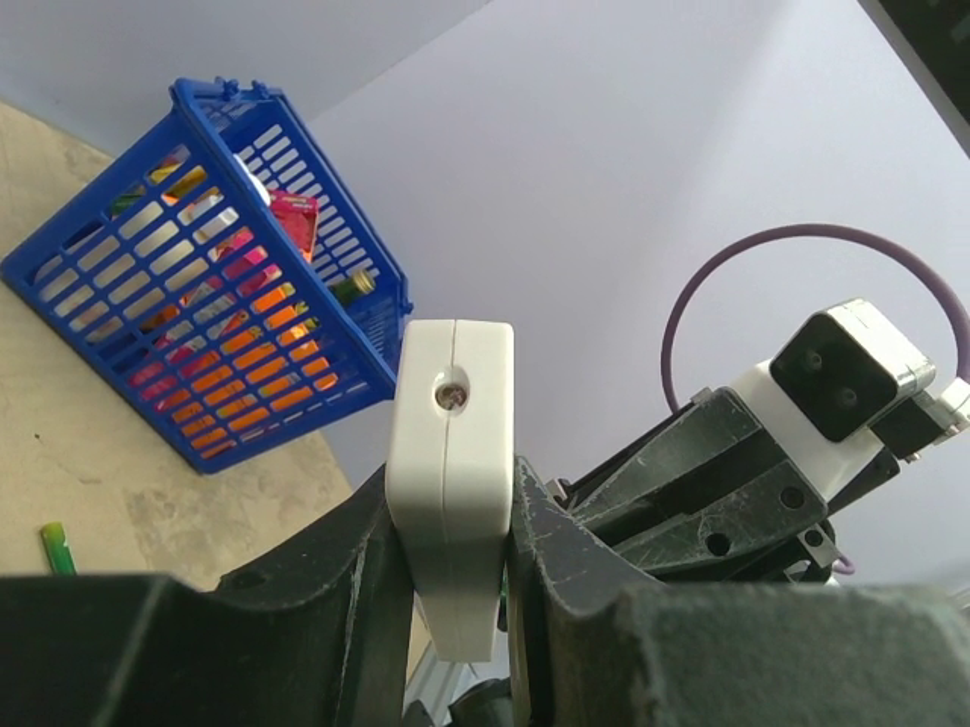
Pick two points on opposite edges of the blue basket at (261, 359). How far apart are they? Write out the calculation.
True size ~ 25.2 cm
Edges: (116, 160), (365, 406)
Size in the image = sqrt((365 - 116)**2 + (406 - 160)**2) = 350 px
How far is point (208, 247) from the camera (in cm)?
42.8
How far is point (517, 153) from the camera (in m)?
0.84
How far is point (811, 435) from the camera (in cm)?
23.3
